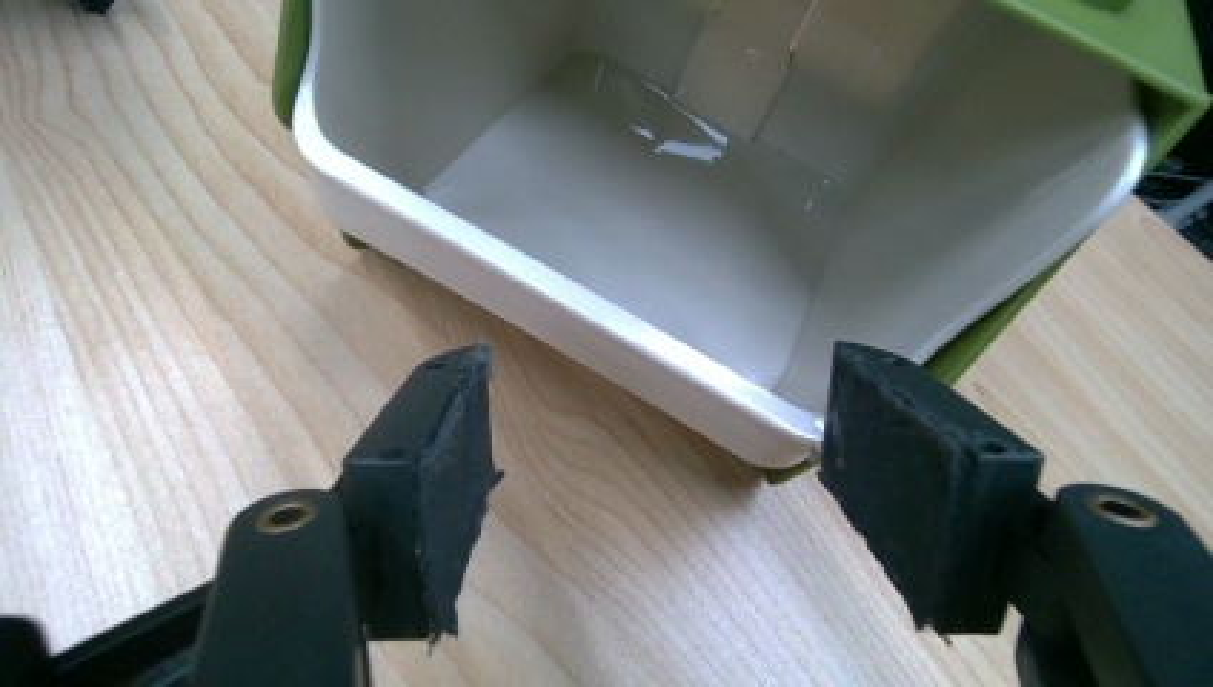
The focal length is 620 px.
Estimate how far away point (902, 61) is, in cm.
20.5
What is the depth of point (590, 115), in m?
0.237
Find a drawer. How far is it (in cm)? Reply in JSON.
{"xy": [645, 241], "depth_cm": 21.3}
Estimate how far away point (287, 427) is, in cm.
15.9
